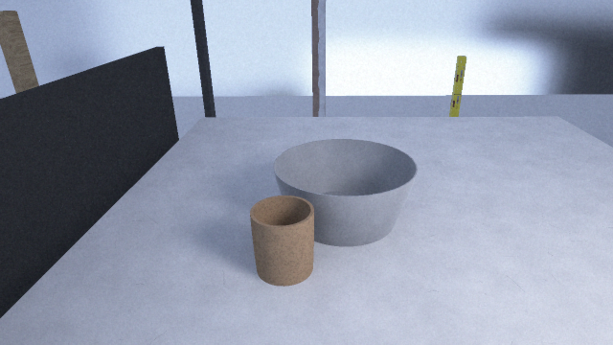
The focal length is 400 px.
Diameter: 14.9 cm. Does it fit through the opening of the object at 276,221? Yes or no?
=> No
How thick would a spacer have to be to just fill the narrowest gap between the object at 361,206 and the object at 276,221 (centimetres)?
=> 0.8
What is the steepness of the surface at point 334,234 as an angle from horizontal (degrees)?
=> 73
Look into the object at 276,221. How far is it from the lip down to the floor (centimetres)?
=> 8.7
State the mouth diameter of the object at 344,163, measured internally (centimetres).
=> 22.4
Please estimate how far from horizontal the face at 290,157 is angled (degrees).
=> 79
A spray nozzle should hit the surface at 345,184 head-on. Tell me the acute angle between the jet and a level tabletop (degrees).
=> 18
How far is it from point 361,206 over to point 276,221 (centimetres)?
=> 12.4
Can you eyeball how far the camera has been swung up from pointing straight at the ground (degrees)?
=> 65
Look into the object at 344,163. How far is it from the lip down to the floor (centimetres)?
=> 9.5
